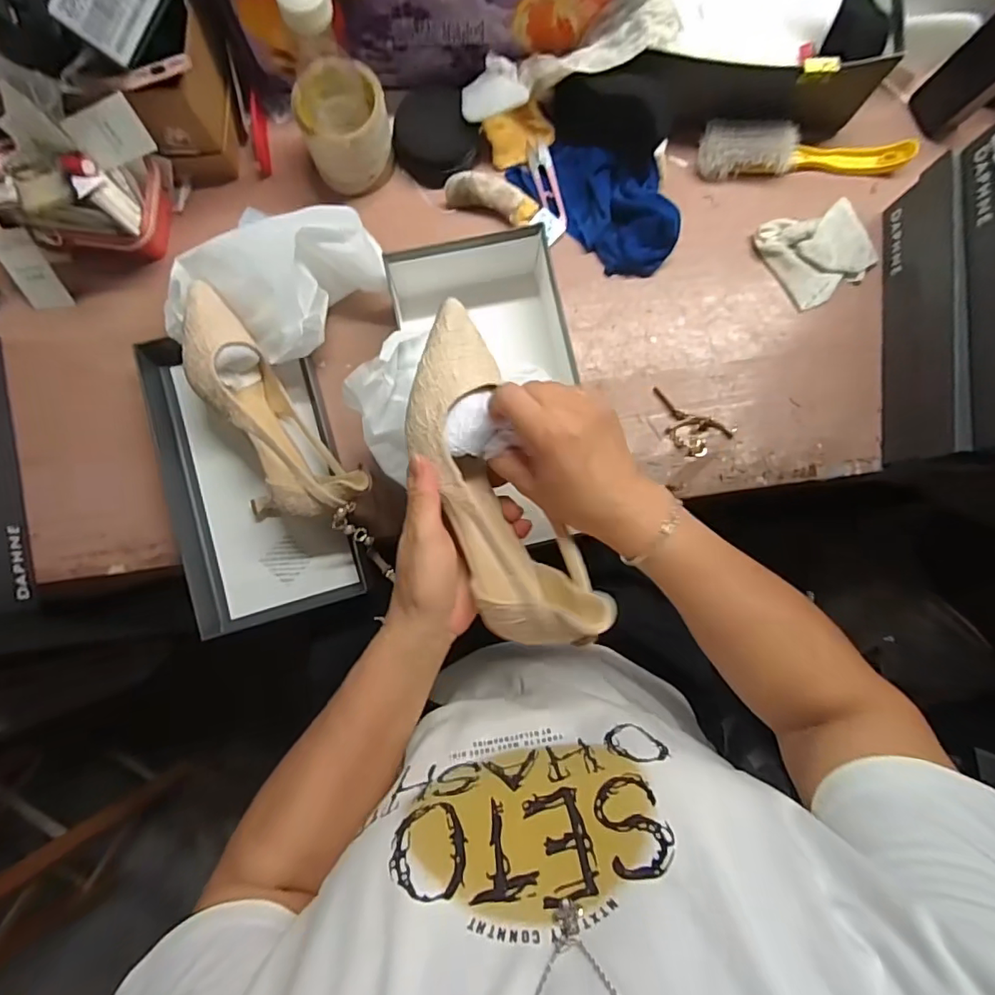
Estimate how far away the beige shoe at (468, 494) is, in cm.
37.2
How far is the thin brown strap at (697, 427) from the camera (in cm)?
57.0
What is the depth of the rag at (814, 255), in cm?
59.3
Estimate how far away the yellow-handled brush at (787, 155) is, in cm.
59.6
